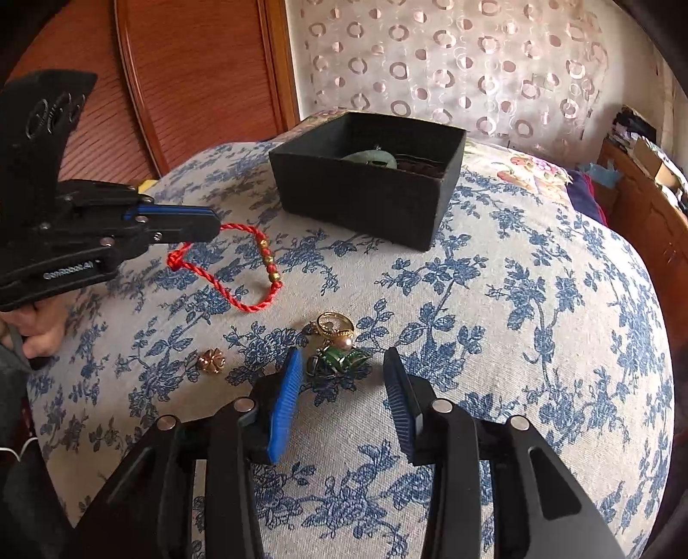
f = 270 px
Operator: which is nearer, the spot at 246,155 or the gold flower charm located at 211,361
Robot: the gold flower charm located at 211,361
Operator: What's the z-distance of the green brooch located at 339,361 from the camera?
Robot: 12.3 cm
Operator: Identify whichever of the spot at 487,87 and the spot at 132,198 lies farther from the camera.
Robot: the spot at 487,87
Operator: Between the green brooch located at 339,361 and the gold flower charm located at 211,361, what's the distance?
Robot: 7.1 cm
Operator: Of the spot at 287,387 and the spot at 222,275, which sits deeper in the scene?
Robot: the spot at 222,275
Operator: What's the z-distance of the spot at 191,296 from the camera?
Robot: 16.7 cm
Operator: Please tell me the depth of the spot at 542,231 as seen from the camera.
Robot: 18.4 cm
